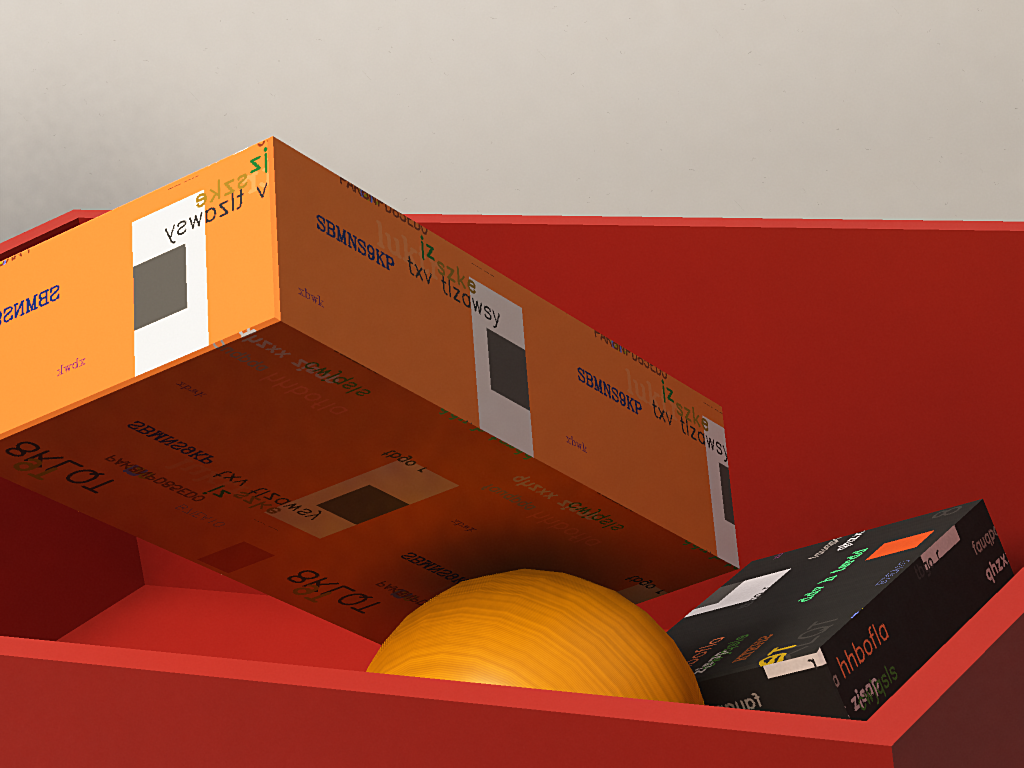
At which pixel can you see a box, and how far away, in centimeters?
(344, 403), 67.5 centimeters

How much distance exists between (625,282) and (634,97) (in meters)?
0.562

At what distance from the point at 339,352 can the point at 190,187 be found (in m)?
0.048

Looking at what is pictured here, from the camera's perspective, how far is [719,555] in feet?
2.487

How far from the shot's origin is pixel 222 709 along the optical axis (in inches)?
23.98

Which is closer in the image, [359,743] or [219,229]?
[359,743]

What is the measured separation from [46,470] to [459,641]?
0.098 m

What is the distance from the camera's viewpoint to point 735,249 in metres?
0.864

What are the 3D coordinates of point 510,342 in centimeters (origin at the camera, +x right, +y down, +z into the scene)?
(0.0, -0.9, 71.1)

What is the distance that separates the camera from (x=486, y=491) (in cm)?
71.7

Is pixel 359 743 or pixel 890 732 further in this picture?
pixel 359 743

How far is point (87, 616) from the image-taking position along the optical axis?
985 millimetres

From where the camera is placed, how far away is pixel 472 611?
2.377 ft

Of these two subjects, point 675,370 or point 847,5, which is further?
point 847,5

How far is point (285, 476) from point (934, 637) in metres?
0.176

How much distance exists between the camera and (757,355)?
2.858ft

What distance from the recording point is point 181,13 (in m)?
1.440

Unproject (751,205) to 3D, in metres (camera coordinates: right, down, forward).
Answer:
(0.105, -0.079, 1.449)
